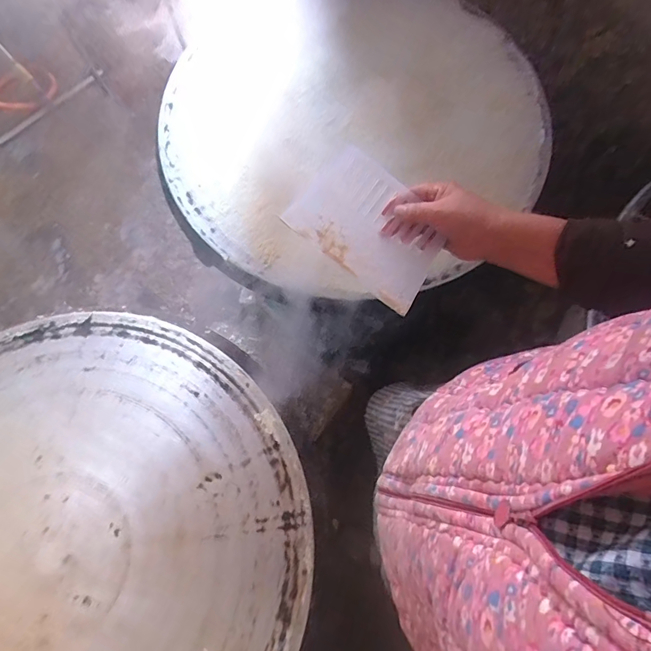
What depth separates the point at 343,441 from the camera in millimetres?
1213

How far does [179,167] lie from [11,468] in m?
0.49

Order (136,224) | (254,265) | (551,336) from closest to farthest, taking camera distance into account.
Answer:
1. (254,265)
2. (551,336)
3. (136,224)

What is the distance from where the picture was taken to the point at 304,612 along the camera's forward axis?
1.728 feet

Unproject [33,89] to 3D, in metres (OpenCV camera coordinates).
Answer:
(-1.143, -0.922, 1.664)

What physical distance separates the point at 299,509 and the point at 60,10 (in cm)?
196.0

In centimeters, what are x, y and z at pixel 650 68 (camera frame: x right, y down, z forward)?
(60.6, -47.9, 79.5)

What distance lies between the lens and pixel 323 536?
1192 millimetres

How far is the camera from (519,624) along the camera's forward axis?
194 millimetres

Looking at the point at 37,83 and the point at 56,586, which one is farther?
the point at 37,83

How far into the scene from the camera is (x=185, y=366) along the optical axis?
23.80 inches

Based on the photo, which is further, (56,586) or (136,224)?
(136,224)

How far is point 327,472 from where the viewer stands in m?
1.21

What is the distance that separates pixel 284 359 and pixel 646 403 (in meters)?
1.02

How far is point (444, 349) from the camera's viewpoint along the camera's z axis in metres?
1.39

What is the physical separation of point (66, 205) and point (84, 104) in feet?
1.69

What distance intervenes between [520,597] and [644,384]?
116 mm

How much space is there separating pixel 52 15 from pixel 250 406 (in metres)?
1.83

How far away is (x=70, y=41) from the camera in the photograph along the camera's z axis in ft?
5.34

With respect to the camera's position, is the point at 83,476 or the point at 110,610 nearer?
the point at 110,610

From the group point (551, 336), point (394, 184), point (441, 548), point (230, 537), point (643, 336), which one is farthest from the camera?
point (551, 336)

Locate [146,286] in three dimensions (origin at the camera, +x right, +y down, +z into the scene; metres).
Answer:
(-0.616, -0.135, 1.467)

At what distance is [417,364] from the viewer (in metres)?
1.39
